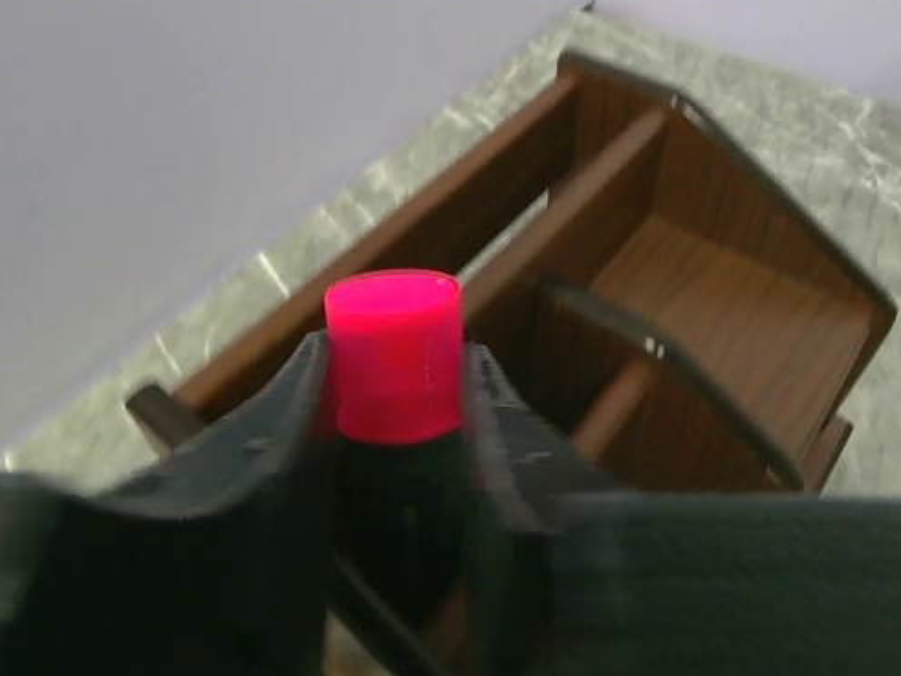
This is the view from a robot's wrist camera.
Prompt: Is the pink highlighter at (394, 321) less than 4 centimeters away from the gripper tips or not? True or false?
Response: True.

